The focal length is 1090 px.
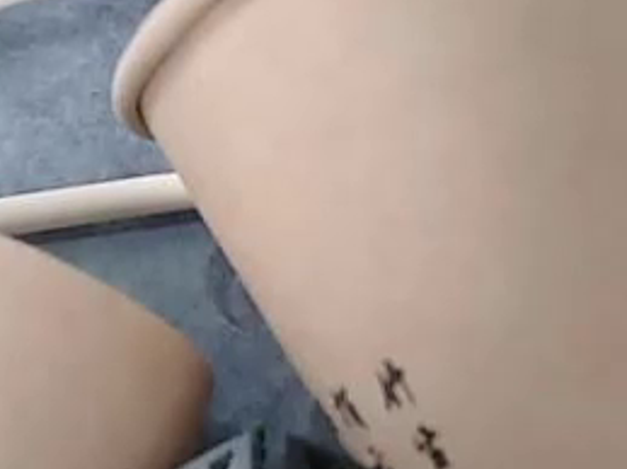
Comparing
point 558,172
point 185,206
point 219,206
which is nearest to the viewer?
point 558,172

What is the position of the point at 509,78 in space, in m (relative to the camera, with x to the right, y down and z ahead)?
(0.017, -0.014, 0.096)

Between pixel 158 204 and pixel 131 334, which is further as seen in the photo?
pixel 158 204

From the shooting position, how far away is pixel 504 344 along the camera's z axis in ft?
0.322

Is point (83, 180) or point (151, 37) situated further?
point (83, 180)

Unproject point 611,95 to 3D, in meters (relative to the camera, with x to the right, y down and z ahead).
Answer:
(0.026, -0.012, 0.096)

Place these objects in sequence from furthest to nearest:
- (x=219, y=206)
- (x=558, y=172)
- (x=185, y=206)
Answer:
(x=185, y=206), (x=219, y=206), (x=558, y=172)

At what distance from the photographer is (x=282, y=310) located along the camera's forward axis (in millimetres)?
117

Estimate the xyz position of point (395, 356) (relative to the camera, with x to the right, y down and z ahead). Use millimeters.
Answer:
(8, 12, 105)

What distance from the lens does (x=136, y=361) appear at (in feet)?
0.397

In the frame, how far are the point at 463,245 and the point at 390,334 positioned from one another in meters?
0.012

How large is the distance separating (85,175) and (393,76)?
0.254 feet

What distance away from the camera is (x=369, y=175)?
4.02 inches

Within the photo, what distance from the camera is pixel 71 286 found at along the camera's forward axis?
118 mm

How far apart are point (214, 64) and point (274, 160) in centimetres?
1.1

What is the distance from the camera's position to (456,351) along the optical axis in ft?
0.330

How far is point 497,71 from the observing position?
9.6cm

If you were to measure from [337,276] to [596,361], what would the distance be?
0.026m

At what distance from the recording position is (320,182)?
0.105 m

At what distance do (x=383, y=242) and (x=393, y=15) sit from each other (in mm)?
21

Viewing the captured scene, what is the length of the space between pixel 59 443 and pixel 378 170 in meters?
0.044

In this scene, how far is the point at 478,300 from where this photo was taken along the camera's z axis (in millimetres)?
99

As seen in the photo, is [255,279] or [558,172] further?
[255,279]
